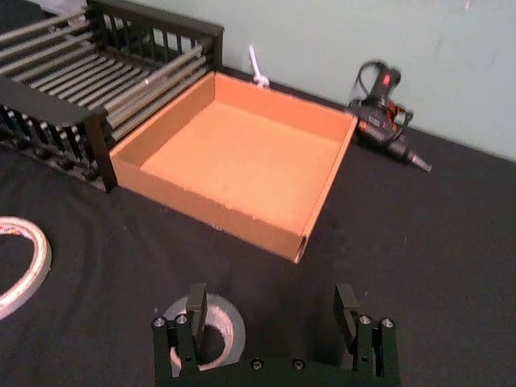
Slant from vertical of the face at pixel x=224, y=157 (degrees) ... 90
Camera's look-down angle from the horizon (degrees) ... 46
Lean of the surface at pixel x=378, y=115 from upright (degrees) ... 68
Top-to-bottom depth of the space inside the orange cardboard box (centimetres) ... 4
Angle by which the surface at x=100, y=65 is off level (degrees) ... 1
